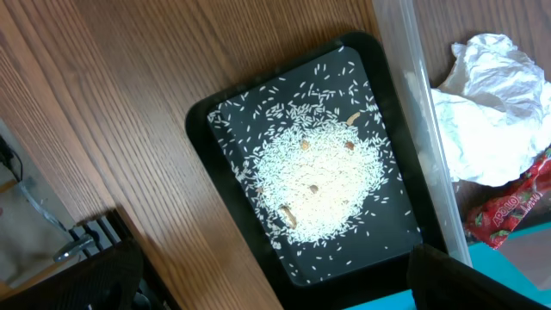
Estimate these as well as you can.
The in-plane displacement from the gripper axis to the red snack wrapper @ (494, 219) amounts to 21 cm to the right and 10 cm down.
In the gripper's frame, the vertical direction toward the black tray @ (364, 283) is down.
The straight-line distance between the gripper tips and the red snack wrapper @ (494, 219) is 28 cm.
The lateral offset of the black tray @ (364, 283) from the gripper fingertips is 11 cm to the right.
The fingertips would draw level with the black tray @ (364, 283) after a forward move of 16 cm.
